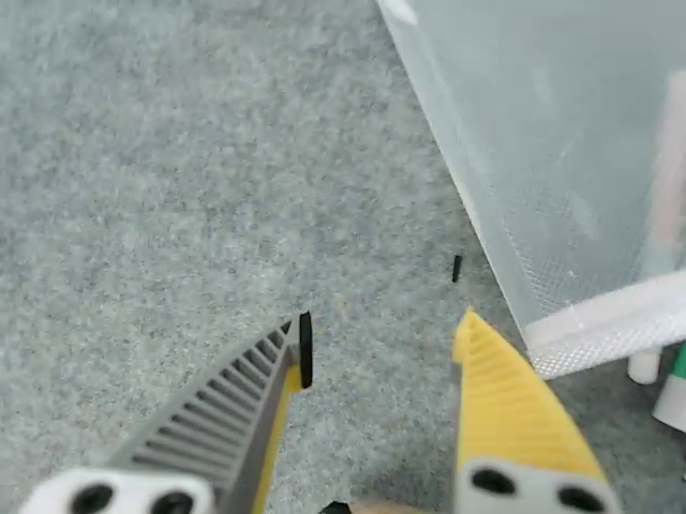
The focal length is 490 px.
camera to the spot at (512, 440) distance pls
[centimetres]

8.5 cm

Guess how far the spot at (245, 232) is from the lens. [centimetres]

23.8 cm

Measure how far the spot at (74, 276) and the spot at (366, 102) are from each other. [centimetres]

16.7 cm

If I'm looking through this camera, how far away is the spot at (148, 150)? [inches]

9.4 in

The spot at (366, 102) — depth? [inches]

9.2 in

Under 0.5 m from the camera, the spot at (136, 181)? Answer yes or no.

yes

